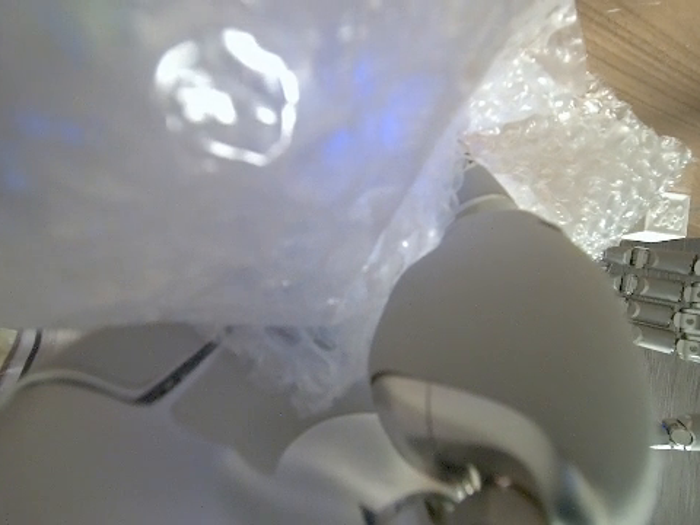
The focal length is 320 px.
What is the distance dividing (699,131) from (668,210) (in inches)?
7.61

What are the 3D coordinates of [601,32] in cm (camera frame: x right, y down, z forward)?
(15.0, -12.6, 19.3)

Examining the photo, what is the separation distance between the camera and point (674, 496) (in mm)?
1442

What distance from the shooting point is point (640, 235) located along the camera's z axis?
0.44 m

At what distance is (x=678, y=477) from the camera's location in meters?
1.45

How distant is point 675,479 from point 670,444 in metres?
1.97

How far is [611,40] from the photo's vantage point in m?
0.20

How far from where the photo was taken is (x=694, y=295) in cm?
26.2

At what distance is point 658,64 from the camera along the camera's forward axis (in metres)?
0.21

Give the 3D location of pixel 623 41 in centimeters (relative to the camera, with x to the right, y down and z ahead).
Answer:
(16.7, -12.4, 19.7)

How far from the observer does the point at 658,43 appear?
19.5 cm

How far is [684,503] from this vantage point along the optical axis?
4.657 feet

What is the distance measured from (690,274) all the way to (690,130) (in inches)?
4.54
